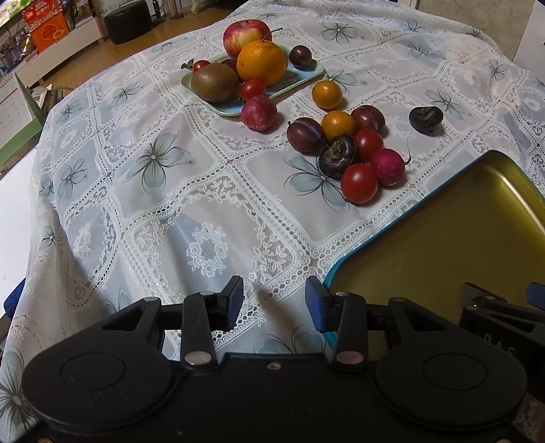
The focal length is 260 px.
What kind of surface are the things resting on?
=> They are on a table covered with a pale cloth that has a lace and flower pattern.
Which one is deeper in the image, point x=210, y=161 or the empty gold tin tray at x=445, y=245?
=> Point x=210, y=161
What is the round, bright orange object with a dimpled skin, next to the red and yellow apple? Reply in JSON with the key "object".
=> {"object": "orange"}
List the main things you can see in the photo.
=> Fruits and vegetables, a plate, a gold tray, a patterned tablecloth, black gripper
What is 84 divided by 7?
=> 12
What's the camera's distance to the pale blue plate at x=307, y=74 in centimetres? Roughly is fine.
=> About 33 cm
